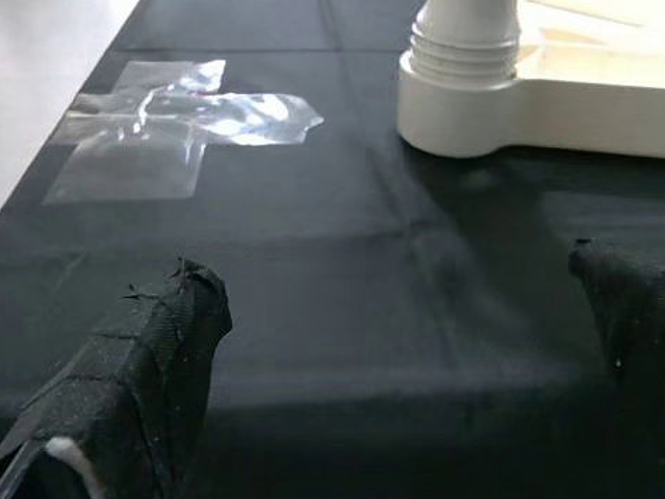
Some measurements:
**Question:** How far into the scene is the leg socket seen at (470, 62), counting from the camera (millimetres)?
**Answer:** 212 millimetres, roughly.

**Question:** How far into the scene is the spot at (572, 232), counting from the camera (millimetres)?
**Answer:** 197 millimetres, roughly.

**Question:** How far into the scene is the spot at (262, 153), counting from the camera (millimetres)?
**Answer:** 228 millimetres, roughly.

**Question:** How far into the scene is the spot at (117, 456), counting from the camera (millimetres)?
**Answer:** 67 millimetres, roughly.

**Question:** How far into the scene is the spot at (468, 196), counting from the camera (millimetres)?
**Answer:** 208 millimetres, roughly.

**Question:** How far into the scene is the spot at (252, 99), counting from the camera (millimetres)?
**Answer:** 268 millimetres, roughly.

